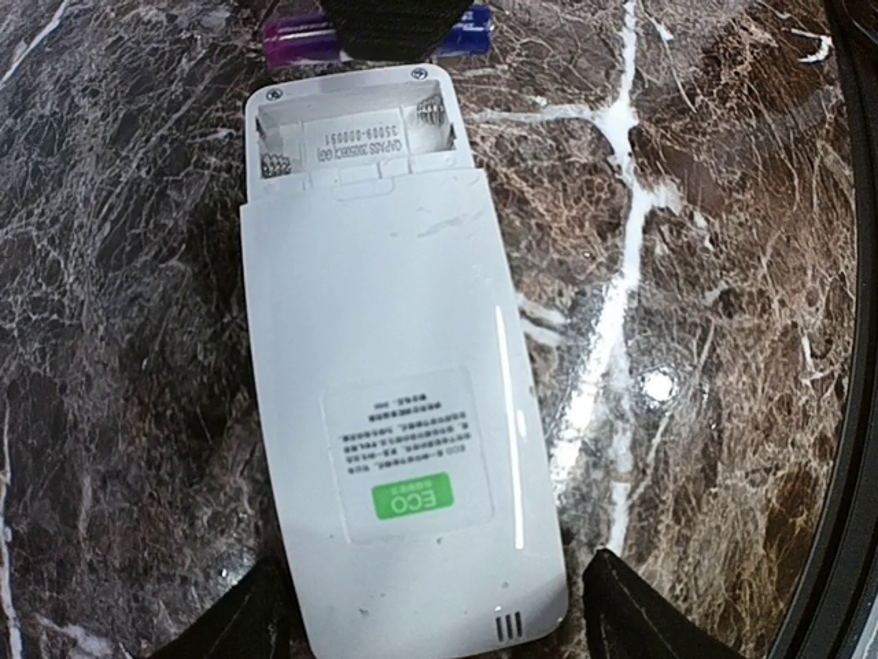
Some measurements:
### In the left-right direction, how far is the purple-blue battery near (297, 40) from the fingers?
A: right: 1.0 inches
B: left: 1.0 inches
B

### Advance the TCP 0.5 inches along its approach direction: would it remain short of the purple-blue battery near (297, 40)?
A: No
B: Yes
B

### To aim the TCP right at the purple-blue battery near (297, 40), is that up or down in the image?
A: down
B: up
B

